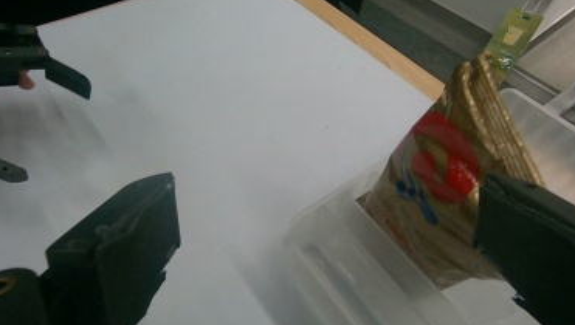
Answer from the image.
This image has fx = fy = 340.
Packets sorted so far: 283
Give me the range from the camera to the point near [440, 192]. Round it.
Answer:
15 cm
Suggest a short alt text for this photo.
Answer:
Robot gripper near a gold packet and plastic bin
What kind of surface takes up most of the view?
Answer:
Most of the view is a plain, pale tabletop with a wood-coloured edge.
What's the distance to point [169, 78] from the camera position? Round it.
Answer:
40 cm
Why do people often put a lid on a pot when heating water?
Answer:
A lid keeps the heat in, so the water boils faster and uses less energy.
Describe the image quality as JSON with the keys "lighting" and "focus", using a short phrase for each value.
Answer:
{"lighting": "dim and indoor", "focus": "slightly soft"}
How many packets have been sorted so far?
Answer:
283 packets
